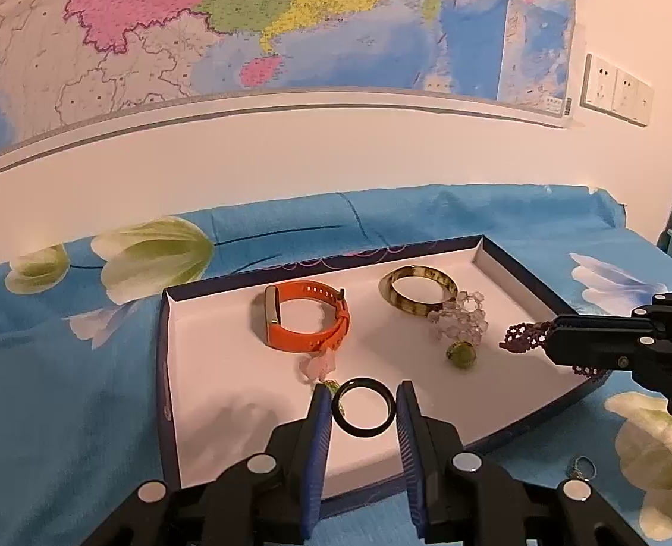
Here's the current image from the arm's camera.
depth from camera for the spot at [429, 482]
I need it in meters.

Roughly 0.070 m.

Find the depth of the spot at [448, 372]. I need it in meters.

Roughly 0.235 m.

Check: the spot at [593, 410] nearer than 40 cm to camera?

Yes.

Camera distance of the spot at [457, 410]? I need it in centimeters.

Roughly 20.8 cm.

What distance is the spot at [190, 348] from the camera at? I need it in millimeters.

Roughly 246 mm.

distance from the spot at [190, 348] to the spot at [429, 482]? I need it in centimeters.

Roughly 21.7 cm.

